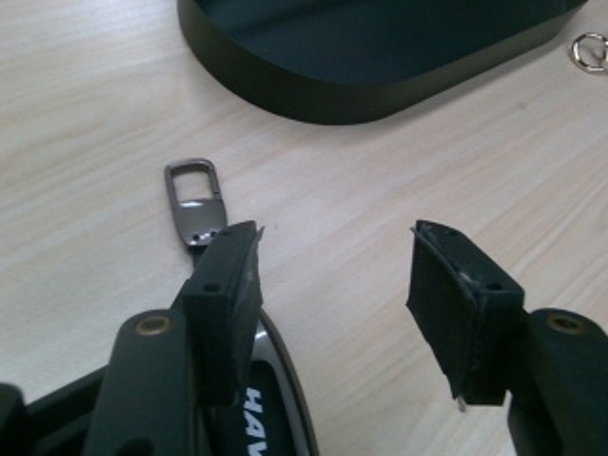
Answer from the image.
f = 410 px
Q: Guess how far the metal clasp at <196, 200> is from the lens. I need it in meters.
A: 0.172 meters
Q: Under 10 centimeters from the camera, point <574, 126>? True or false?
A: false
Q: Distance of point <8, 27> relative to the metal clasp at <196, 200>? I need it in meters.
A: 0.125 meters
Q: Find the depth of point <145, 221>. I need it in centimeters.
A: 16.6 centimeters
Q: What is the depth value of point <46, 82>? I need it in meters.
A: 0.181 meters
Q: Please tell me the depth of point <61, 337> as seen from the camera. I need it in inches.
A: 5.6 inches
